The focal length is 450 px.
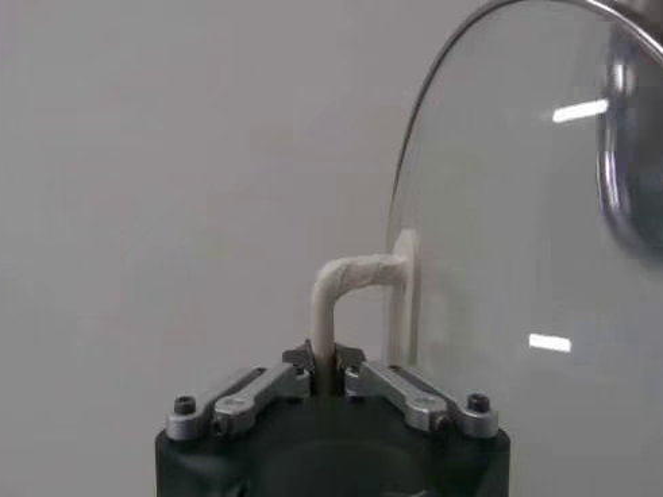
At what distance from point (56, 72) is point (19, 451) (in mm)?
504

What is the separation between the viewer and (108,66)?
0.563 meters

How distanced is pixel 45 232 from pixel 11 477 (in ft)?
1.070

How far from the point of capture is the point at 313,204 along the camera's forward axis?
1.831 feet

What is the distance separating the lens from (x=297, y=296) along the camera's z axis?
54.7 centimetres

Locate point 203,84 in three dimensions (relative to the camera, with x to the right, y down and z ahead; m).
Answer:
(-0.166, -0.211, 0.564)

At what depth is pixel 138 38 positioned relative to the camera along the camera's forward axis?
0.566 m

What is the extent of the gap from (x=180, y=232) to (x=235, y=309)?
0.121 m

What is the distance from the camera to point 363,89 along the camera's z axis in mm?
565

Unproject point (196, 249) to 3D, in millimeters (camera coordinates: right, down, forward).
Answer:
(-172, 1, 554)

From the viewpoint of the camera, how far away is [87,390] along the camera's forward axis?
1.794 ft

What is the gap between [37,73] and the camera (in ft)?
1.839

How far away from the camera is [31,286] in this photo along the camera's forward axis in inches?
21.48

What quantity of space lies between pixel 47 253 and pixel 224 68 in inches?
13.09

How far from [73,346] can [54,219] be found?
16.7 cm

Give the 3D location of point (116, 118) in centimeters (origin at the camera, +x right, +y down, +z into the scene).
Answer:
(-28.1, -17.0, 56.0)

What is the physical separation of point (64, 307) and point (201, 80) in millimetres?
344

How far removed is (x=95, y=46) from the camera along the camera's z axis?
1.851 feet
